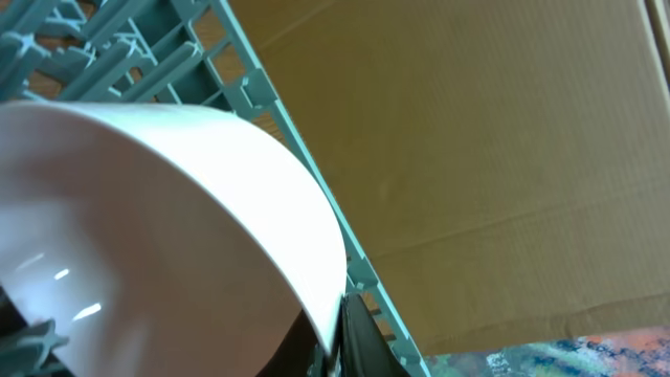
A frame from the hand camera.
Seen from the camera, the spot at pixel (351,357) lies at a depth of 6.1 centimetres.
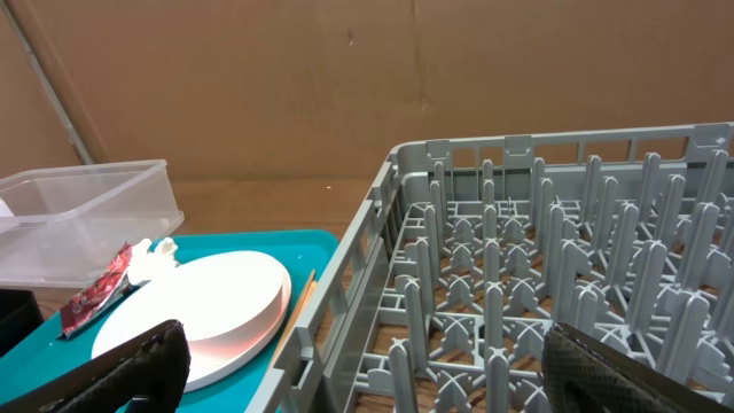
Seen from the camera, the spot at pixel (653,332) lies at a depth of 27.1 centimetres.
